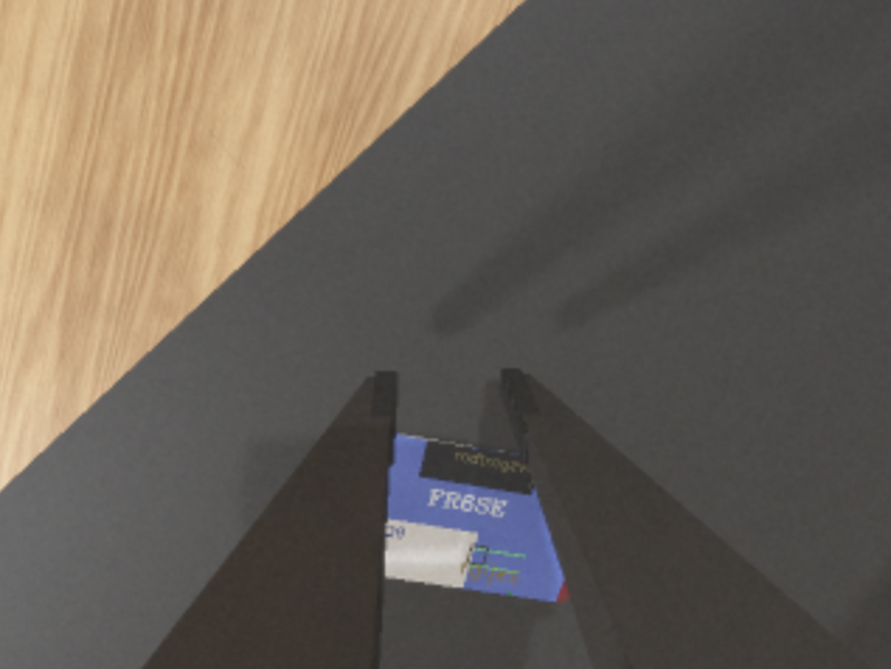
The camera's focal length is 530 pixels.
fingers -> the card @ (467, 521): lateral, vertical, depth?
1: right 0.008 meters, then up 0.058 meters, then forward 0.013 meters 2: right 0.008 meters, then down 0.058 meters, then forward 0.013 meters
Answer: 2
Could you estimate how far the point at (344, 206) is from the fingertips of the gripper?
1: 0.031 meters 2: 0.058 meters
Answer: 2
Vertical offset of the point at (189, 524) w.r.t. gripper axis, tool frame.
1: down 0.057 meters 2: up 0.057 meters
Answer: 1
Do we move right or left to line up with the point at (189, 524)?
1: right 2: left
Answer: 2
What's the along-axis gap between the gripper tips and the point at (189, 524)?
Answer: 0.012 meters
